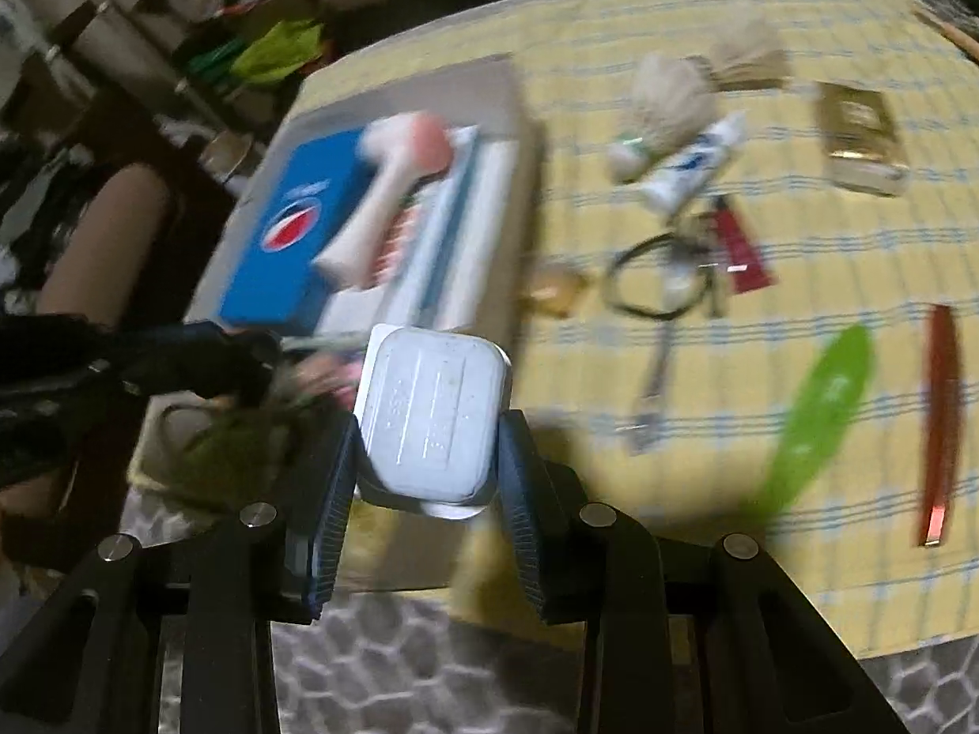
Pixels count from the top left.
After spinning the image a full circle, would the green strip at pixel (815, 404) lie right or left of centre?
Right.
If rows were numbered upward starting from the bottom edge, which of the tube at pixel (693, 167) or the green strip at pixel (815, 404) would be in a lower-numbered row?
The green strip.
With 12 o'clock as straight ahead, which is closer to the direction of the green strip at pixel (815, 404) for a viewer in front of the camera looking back at it: 3 o'clock or 9 o'clock?
9 o'clock.
